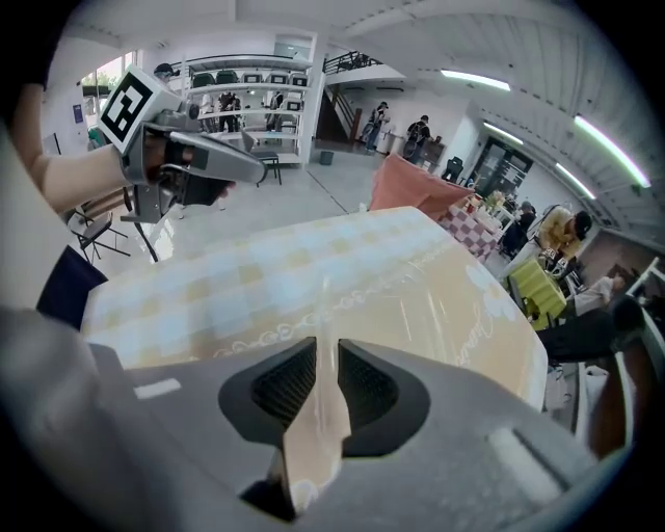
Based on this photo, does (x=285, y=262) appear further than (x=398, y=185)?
No

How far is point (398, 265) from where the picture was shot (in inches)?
10.08

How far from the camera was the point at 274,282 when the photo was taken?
0.647 ft

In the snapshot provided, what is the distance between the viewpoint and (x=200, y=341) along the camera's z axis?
0.130 metres

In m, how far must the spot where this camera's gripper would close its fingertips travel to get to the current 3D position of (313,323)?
0.068

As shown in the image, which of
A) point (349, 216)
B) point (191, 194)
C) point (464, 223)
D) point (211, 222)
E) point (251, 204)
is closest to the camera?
point (191, 194)

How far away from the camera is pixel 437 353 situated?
162 mm

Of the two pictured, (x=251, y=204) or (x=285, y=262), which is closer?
(x=285, y=262)

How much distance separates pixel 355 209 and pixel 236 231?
1501mm

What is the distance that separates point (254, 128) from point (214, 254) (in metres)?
4.083

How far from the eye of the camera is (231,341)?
0.459ft

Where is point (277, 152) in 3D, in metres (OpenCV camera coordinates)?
(-1.066, -2.312, 2.816)

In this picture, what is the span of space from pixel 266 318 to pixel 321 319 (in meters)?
0.063

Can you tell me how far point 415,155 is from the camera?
3819mm

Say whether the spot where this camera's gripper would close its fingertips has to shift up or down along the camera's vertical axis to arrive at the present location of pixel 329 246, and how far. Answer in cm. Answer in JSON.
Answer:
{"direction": "up", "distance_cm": 7.8}

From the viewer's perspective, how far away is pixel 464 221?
102.0 cm

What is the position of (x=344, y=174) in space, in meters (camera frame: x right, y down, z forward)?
(0.326, -1.814, 2.968)

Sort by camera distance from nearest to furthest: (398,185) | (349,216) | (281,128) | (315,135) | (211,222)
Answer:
(349,216)
(398,185)
(211,222)
(281,128)
(315,135)

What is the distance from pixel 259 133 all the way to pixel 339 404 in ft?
11.691

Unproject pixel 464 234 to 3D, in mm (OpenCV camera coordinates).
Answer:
(1134, -230, 1049)

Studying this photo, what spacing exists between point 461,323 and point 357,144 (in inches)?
269.00

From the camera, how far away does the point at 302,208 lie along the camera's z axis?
1855mm

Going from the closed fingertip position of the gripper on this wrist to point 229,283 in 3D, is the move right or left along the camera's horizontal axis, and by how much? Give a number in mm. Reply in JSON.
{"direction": "left", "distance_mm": 123}

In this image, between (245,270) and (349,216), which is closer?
(245,270)

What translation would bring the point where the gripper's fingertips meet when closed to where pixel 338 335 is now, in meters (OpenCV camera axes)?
(0.018, 0.030, 0.060)

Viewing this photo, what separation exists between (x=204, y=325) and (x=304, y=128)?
358.1 cm

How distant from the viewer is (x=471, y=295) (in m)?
0.238
